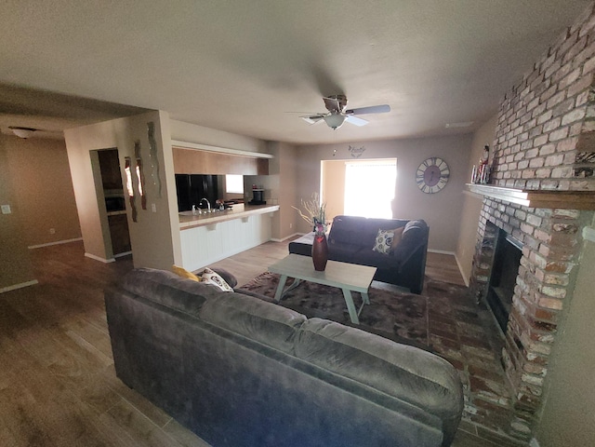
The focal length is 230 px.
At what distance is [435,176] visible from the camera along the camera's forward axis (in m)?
4.80

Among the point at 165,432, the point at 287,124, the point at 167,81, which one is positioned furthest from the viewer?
the point at 287,124

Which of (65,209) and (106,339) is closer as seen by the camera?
(106,339)

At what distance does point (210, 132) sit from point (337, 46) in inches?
127

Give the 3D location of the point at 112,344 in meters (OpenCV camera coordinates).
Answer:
(-1.36, 0.89, 1.70)

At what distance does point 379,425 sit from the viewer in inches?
32.1

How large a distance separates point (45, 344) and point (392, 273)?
3858mm

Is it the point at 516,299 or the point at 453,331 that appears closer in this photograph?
the point at 516,299

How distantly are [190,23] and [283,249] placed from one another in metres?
4.31

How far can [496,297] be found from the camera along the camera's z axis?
2500mm

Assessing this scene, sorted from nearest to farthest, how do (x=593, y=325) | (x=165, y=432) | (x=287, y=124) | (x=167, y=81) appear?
(x=593, y=325) → (x=165, y=432) → (x=167, y=81) → (x=287, y=124)

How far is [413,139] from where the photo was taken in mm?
4906

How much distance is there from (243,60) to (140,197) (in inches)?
107

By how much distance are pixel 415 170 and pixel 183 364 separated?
5261 mm

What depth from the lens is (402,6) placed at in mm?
1120

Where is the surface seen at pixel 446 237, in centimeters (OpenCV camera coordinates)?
(315, 30, 486)

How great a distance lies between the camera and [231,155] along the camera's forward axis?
175 inches

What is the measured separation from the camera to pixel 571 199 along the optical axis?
114 centimetres

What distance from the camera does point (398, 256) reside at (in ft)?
10.4

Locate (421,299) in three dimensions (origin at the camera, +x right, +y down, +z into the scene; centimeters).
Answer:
(159, 97, 295)

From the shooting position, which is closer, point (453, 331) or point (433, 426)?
point (433, 426)

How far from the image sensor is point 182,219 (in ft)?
12.2

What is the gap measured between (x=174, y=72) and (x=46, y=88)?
1.33m
